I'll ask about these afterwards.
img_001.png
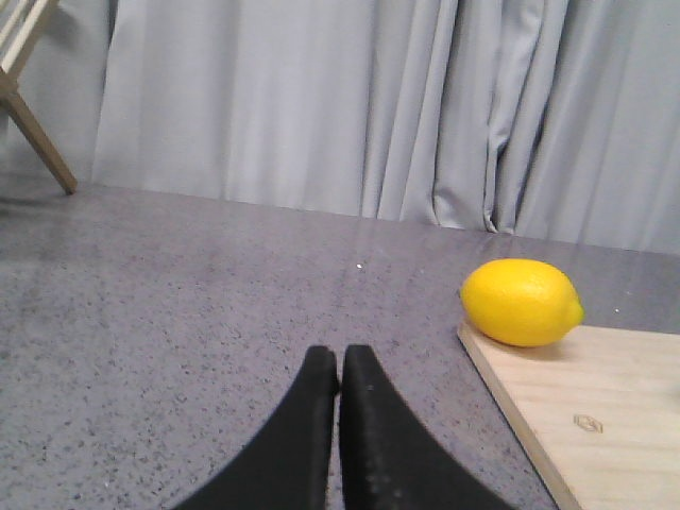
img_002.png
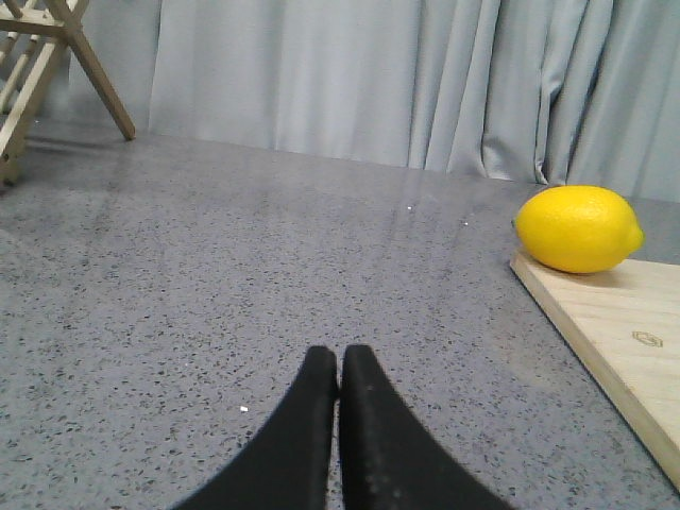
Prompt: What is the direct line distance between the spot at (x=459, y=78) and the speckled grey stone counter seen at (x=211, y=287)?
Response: 515 mm

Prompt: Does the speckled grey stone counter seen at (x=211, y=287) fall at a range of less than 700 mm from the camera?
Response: yes

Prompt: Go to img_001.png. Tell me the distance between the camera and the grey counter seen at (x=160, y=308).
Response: 430 mm

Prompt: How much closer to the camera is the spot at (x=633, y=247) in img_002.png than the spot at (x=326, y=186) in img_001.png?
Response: 388 mm

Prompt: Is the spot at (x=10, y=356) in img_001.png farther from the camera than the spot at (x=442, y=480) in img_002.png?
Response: yes

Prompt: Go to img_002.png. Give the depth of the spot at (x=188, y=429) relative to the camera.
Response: 231 mm

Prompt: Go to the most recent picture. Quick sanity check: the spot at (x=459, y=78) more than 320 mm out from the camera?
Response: yes

